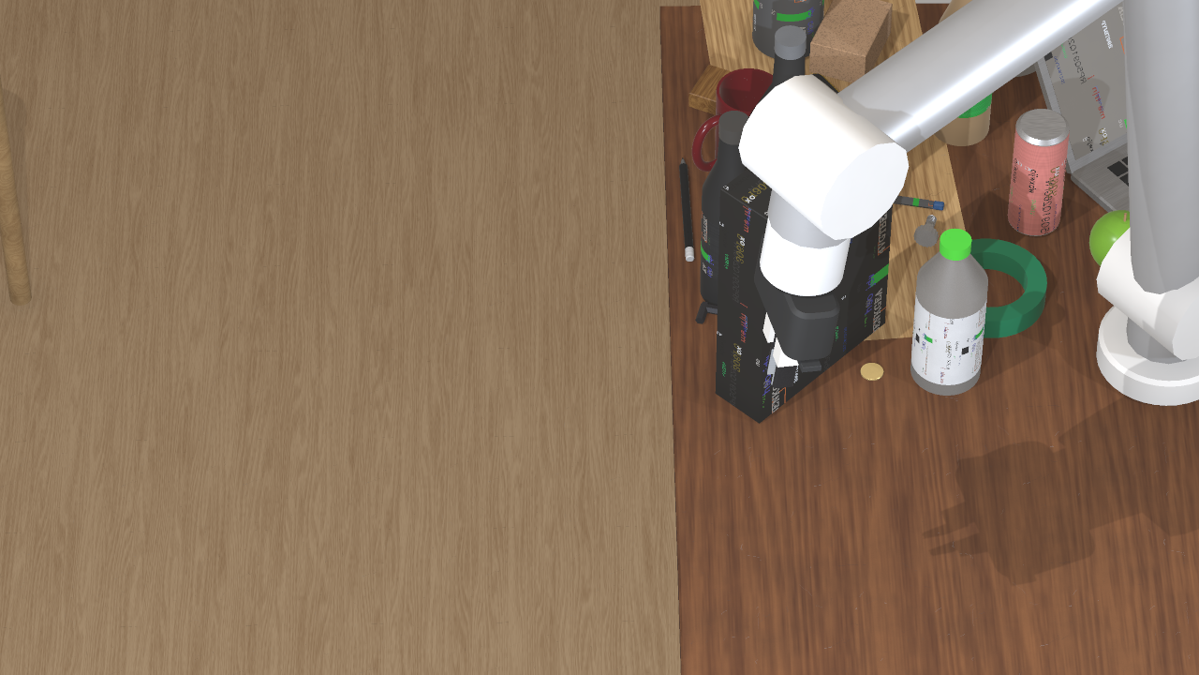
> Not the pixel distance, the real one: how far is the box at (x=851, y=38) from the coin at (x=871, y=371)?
about 1.4ft
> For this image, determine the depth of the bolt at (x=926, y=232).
about 14.2ft
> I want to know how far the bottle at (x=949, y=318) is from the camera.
about 13.5ft
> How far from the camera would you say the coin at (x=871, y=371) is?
about 13.8ft
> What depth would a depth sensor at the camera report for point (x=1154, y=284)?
about 13.5ft
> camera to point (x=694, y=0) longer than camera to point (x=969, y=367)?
yes
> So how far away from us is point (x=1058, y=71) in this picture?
about 14.3ft
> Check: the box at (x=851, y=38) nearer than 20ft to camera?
yes
